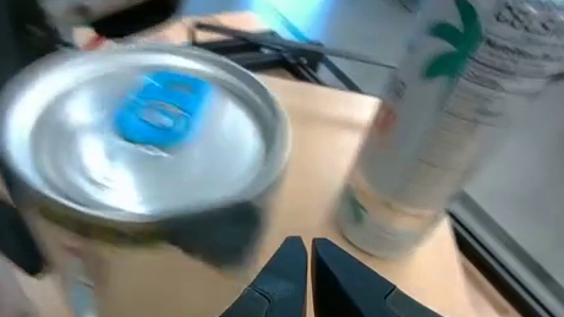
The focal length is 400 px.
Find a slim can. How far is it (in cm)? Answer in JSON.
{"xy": [504, 22], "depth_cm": 12.5}
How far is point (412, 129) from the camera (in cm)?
16.4
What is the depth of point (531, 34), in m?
0.12
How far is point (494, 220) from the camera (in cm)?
167.1
